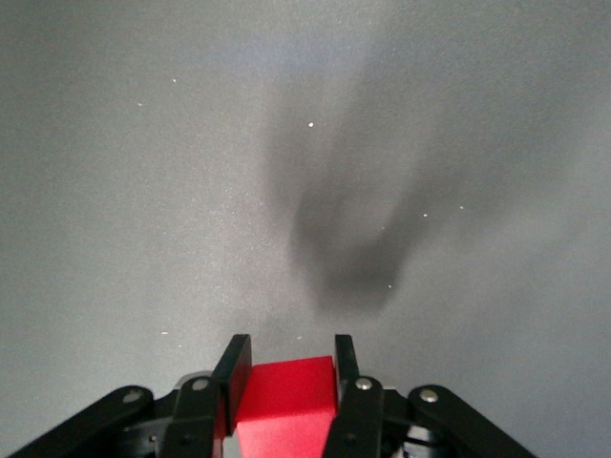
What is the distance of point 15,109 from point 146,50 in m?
0.074

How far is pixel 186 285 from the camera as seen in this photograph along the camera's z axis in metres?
0.207

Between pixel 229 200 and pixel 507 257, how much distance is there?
0.475ft

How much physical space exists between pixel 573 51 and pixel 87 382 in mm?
320

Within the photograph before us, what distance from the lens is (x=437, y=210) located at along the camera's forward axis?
0.182 m

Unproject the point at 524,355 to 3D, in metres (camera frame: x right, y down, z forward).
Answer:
(0.123, 0.071, 0.208)

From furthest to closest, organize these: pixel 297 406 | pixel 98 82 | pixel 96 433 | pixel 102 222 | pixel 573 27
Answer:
pixel 102 222 → pixel 98 82 → pixel 573 27 → pixel 297 406 → pixel 96 433

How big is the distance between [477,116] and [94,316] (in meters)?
0.235

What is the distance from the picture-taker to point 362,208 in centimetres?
18.4

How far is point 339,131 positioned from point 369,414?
4.76 inches

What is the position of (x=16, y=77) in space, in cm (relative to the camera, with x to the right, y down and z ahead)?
(-13.7, -7.2, 17.3)

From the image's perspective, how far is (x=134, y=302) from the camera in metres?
0.213

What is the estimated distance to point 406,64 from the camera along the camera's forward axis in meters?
0.160

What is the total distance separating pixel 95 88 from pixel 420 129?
0.153 metres

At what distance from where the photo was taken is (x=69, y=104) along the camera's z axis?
0.576 ft

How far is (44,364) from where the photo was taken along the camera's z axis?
0.236 metres

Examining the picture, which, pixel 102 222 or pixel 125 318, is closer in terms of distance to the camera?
pixel 102 222

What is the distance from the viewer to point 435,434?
9.7 centimetres

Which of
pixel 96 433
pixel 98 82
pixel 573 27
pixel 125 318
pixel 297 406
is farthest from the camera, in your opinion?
pixel 125 318

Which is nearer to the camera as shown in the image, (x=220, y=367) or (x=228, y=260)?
(x=220, y=367)

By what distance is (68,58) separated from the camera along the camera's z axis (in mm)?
168

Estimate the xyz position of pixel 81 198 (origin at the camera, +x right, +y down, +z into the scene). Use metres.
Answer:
(-0.119, -0.017, 0.192)

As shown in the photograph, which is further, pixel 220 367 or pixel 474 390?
pixel 474 390
